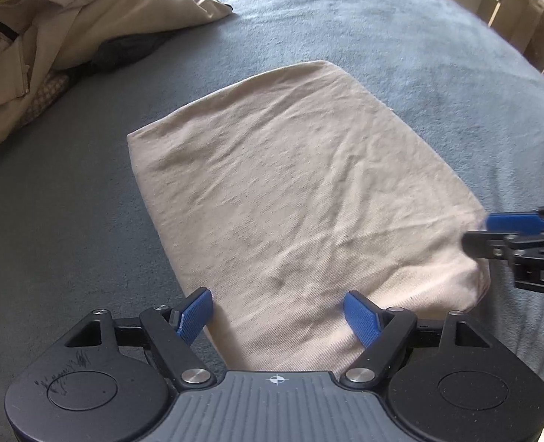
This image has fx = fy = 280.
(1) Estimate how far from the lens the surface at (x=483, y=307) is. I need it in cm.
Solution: ~18.4 cm
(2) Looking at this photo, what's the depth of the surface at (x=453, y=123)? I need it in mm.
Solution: ~264 mm
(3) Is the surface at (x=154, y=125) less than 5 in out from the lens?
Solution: No
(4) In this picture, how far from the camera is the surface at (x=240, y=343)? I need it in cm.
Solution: ~13.9 cm
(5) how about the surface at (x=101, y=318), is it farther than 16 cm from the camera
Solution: No
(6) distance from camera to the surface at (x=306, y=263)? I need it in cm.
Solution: ~16.0 cm
